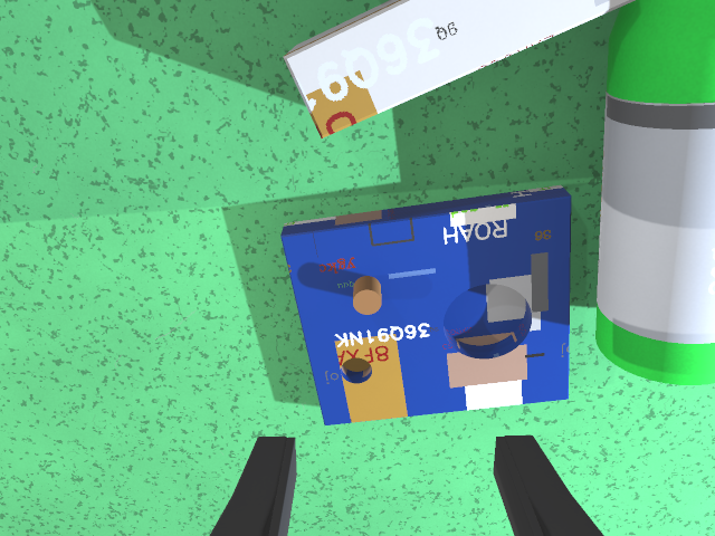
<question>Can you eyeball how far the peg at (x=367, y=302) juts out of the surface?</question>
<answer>1 cm</answer>
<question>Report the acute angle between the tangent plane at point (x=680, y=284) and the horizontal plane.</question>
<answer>23 deg</answer>
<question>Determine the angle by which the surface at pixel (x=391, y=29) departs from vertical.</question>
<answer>90 deg</answer>
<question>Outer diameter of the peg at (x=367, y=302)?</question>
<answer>1 cm</answer>
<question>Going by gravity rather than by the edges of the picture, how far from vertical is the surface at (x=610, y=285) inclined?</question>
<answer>12 deg</answer>
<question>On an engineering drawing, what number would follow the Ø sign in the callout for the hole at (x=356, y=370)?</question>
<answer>1 cm</answer>
